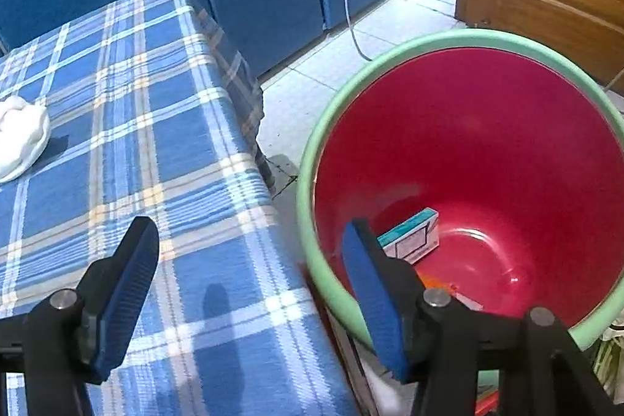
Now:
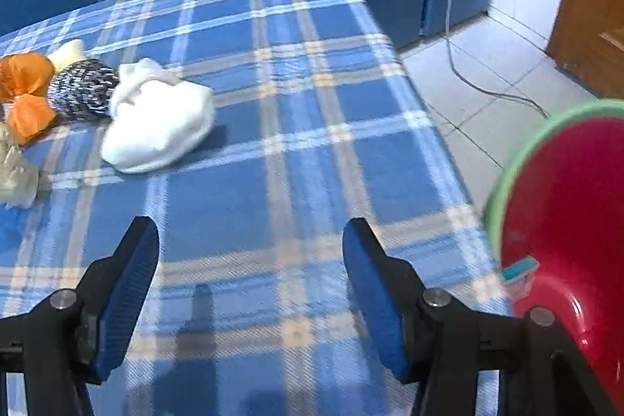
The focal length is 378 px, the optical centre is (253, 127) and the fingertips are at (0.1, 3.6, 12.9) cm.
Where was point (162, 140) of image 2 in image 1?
[17, 153]
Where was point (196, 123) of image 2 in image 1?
[36, 135]
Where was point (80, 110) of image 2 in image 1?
out of view
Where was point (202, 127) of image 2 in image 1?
[41, 138]
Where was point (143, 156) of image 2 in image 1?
[9, 168]
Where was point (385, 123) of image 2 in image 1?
[182, 104]
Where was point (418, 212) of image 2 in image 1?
[196, 167]
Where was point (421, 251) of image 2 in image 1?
[195, 197]
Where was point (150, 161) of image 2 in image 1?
[14, 170]
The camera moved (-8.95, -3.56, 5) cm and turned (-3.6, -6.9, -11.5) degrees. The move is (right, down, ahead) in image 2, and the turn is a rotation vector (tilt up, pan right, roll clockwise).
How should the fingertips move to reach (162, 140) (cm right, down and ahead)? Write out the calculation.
Match in image 1: (17, 153)
Lens distortion: too large to triangulate
Depth ≈ 20.0 cm
Right of the camera = (x - centre x) · depth / focal length = (162 - 253) · 20.0 / 378 = -4.8 cm
Down from the camera = (y - centre y) · depth / focal length = (140 - 127) · 20.0 / 378 = 0.7 cm
From the fingertips = (right, down, depth) - fingertips = (-4.8, 0.7, 20.0) - (0.1, 3.6, 12.9) = (-4.9, -2.9, 7.1) cm
Would the fingertips close on that exact spot? no
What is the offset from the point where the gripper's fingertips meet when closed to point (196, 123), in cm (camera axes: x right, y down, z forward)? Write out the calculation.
Match in image 1: (36, 135)
Lens distortion: too large to triangulate
Depth ≈ 19.9 cm
Right of the camera = (x - centre x) · depth / focal length = (196 - 253) · 19.9 / 378 = -3.0 cm
Down from the camera = (y - centre y) · depth / focal length = (123 - 127) · 19.9 / 378 = -0.2 cm
From the fingertips = (right, down, depth) - fingertips = (-3.0, -0.2, 19.9) - (0.1, 3.6, 12.9) = (-3.1, -3.8, 7.0) cm
Would the fingertips close on that exact spot? no
